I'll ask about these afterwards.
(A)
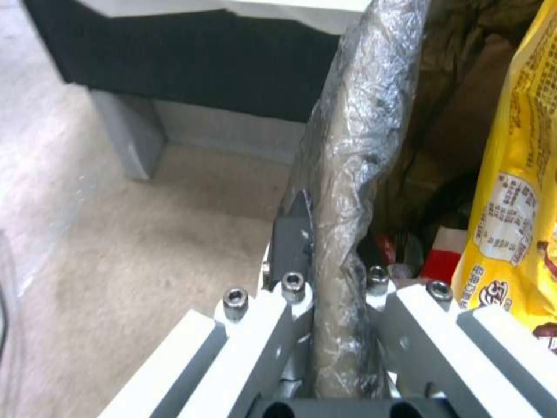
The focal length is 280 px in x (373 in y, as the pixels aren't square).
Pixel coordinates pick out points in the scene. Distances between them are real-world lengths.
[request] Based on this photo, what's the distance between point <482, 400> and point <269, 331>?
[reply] 1.8 in.
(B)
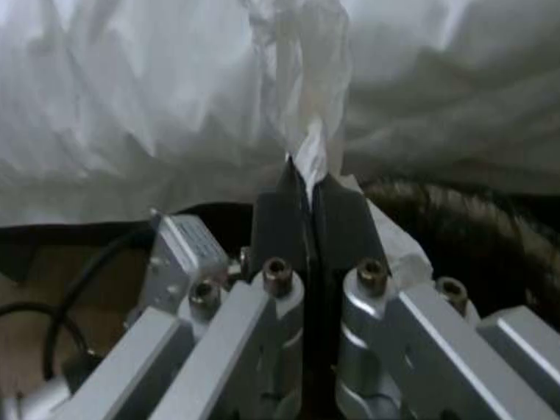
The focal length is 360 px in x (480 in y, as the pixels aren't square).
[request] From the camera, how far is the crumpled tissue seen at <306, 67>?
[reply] 5.0 in.
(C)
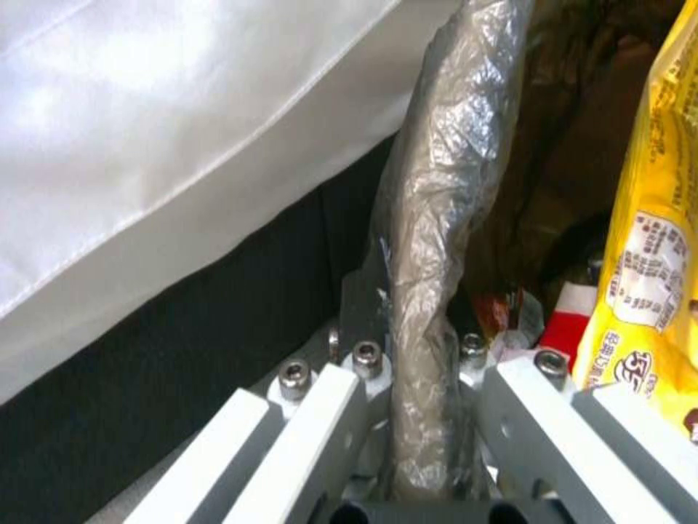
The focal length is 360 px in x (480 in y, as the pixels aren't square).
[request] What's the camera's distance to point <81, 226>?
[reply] 4.3 in.
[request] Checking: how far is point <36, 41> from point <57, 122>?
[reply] 0.6 in.
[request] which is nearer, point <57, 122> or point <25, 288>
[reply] Point <57, 122>.
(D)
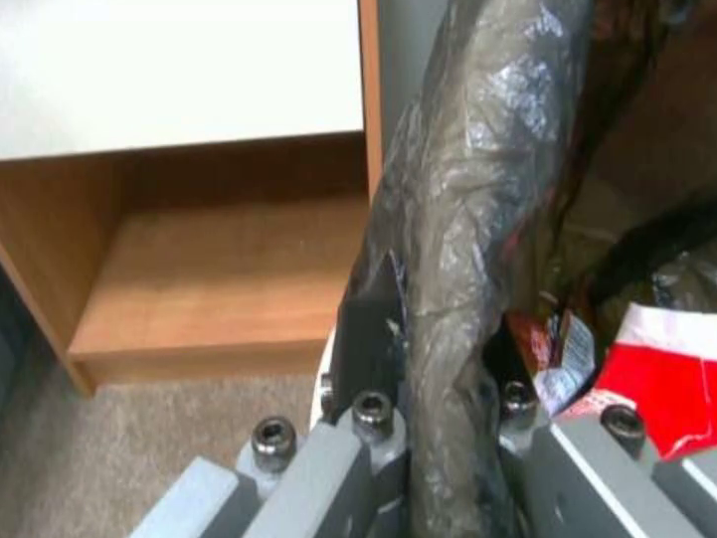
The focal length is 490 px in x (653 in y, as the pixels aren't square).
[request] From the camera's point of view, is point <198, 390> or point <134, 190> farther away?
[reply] Point <134, 190>.
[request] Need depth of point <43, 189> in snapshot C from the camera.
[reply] 3.8 in.
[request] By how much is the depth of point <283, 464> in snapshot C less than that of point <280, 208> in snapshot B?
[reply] 2.1 in.
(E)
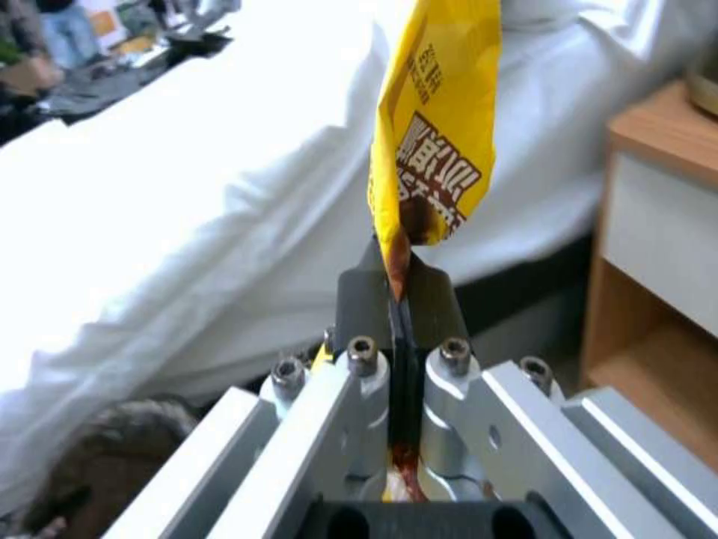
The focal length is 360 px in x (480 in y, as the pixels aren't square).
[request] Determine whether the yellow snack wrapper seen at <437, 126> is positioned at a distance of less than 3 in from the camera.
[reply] Nope.
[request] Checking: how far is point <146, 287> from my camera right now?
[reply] 12.1 in.
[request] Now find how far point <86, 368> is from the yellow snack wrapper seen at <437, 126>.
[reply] 12.6 in.
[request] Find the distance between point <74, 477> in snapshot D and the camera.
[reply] 18.6 in.
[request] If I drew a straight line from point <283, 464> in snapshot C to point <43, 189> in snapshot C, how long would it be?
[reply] 3.6 in.
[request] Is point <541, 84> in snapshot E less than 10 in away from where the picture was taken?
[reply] Nope.
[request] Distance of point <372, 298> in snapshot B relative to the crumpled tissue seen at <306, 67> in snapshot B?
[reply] 2.6 in.
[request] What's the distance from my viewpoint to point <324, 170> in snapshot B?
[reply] 5.1 in.
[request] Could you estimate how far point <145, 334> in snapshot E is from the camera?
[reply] 12.2 in.
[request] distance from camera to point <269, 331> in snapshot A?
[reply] 2.7 in.
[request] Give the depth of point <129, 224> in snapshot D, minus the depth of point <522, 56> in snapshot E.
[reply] 6.1 in.
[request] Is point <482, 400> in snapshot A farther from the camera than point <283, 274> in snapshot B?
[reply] Nope.
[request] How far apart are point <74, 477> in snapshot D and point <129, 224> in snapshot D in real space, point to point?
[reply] 8.8 in.
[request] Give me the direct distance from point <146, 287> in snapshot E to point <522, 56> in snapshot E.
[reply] 17.1 in.
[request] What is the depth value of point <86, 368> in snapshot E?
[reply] 11.7 in.
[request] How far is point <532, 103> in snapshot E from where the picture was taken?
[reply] 16.5 in.
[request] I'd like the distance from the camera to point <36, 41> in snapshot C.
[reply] 3.1 in.
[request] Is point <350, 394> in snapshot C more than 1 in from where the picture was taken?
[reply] Yep.
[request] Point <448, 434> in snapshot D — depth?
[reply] 3.4 in.
